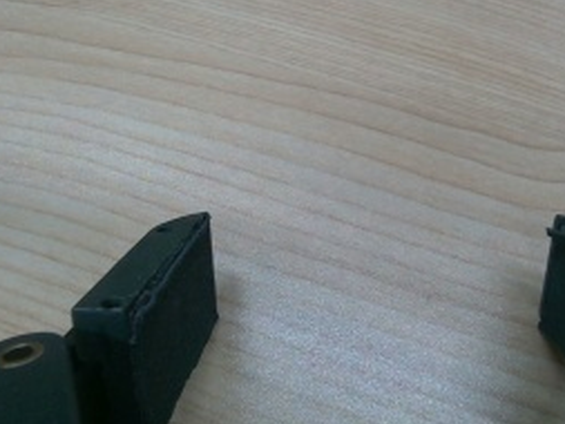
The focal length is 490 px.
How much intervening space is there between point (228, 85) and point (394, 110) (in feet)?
0.15

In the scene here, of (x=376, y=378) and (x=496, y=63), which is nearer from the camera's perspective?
(x=376, y=378)

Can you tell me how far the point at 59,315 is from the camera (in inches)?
4.33

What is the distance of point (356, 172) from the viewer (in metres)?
0.12

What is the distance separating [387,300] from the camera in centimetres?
10.4

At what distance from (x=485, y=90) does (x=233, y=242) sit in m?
0.08

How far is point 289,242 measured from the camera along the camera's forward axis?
0.11 metres

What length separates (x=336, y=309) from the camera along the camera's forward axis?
104mm

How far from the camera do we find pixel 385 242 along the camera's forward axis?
0.11m

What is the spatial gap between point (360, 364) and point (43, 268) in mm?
74

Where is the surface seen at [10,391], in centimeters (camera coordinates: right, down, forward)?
(-3.1, 2.1, 5.9)

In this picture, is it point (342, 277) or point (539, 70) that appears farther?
point (539, 70)

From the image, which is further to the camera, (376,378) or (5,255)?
(5,255)

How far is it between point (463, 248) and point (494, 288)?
0.037 feet

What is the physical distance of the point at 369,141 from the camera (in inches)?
4.92

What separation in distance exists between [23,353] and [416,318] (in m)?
0.07

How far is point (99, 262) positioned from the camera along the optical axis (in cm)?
11.6

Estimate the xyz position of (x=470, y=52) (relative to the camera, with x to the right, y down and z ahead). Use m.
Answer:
(0.055, -0.047, 0.137)

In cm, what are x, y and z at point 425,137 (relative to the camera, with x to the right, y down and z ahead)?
(3.8, -2.0, 12.4)

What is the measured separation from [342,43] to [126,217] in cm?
7.9

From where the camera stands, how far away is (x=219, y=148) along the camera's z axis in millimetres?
129
